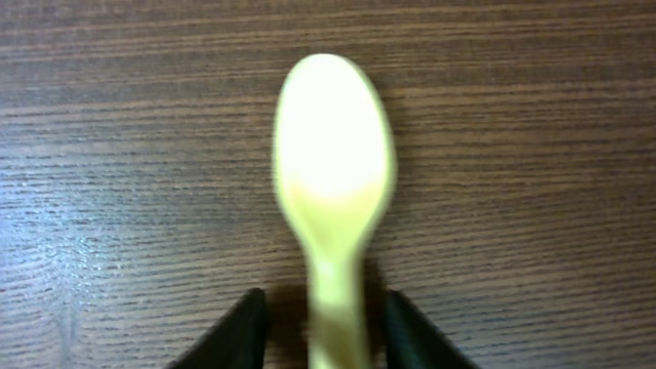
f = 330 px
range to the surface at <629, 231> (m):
0.10
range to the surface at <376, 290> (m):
0.10
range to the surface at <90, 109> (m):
0.11
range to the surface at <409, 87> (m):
0.11
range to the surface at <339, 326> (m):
0.09
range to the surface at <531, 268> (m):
0.10
